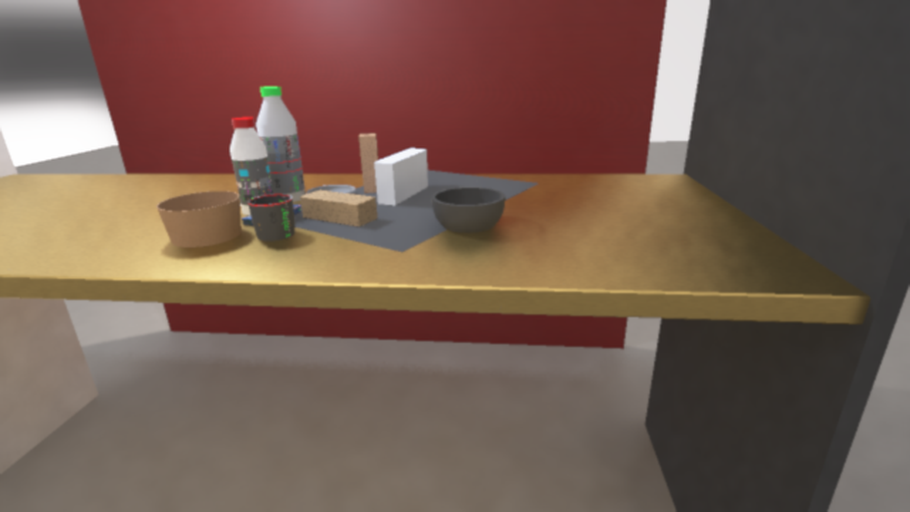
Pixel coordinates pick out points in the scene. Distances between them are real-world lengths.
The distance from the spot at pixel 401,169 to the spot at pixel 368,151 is 8.7 centimeters.
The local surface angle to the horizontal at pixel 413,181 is 90 degrees.
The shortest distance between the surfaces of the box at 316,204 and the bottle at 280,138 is 8.4 centimeters.
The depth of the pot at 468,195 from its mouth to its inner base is 3.3 centimeters.
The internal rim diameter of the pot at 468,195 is 9.0 centimeters.
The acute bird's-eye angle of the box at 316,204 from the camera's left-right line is 28 degrees.
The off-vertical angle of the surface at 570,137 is 0 degrees.
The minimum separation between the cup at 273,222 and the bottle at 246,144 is 8.6 centimeters.
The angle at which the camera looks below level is 22 degrees.
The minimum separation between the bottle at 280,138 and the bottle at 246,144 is 2.0 centimeters.
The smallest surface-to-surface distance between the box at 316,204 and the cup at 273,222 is 4.5 centimeters.
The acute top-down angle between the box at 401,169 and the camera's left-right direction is 69 degrees.
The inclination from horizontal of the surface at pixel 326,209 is 90 degrees.
